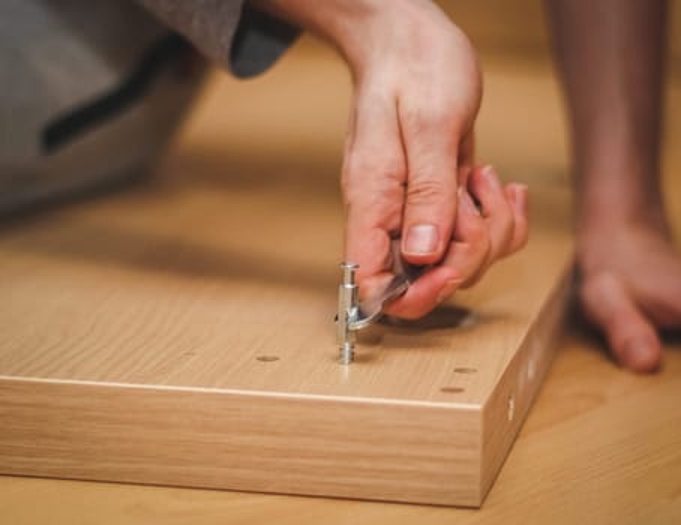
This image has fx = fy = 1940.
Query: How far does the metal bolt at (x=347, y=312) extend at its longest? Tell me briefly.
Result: 4 cm.
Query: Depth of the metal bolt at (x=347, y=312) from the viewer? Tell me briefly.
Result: About 68 cm from the camera.
